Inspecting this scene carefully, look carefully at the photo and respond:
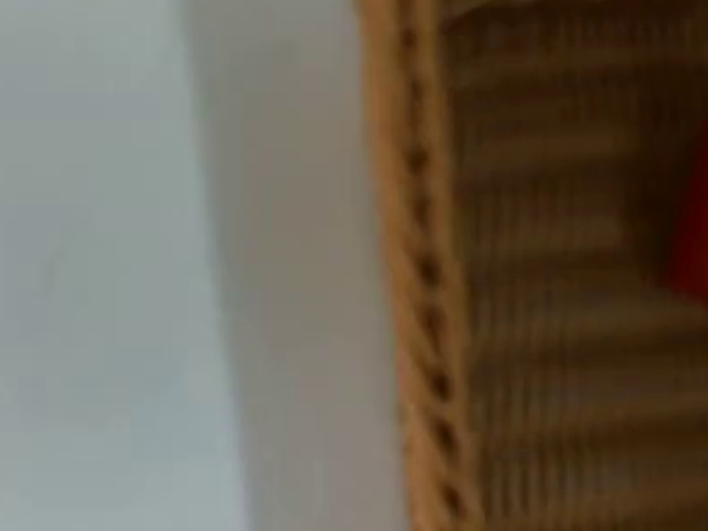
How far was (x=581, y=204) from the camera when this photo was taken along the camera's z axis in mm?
310

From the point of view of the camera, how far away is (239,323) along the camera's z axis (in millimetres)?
284

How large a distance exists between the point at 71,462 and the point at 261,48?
11.9cm

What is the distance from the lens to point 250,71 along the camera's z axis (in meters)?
0.289

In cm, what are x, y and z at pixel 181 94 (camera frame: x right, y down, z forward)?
(-4.5, -4.4, 28.2)

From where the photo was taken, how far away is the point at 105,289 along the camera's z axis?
0.272 m

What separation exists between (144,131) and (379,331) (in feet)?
0.272

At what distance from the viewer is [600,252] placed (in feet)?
1.021

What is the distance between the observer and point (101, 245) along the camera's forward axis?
0.273 meters

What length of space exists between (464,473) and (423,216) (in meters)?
0.060

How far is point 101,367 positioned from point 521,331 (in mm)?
114

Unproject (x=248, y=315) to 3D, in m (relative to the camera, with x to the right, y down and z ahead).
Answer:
(-0.028, 0.013, 0.285)

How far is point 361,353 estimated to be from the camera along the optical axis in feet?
0.971

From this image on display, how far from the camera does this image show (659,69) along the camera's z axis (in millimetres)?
321

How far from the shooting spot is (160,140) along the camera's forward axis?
28.0cm

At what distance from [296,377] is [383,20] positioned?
0.097 metres

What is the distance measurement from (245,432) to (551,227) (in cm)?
10.2

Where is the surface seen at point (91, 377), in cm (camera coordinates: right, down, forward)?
(-6.6, 2.8, 26.9)
